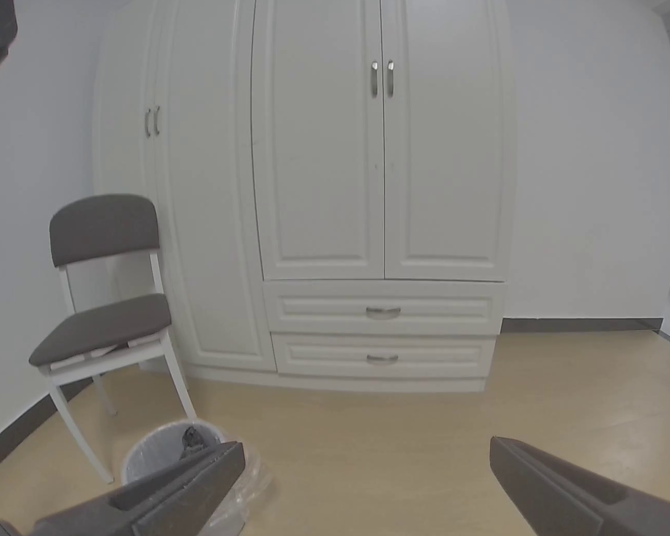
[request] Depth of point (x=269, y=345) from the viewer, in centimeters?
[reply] 94.6
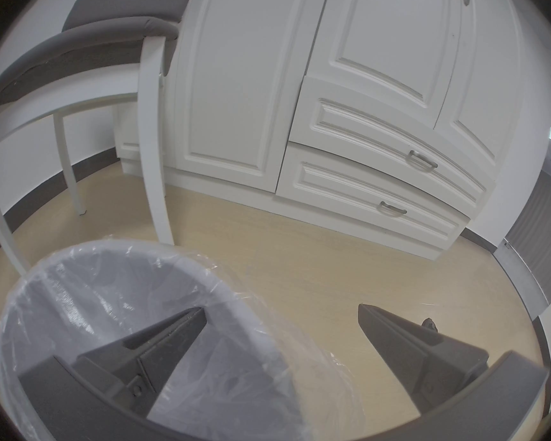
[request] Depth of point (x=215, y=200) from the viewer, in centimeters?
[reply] 60.8
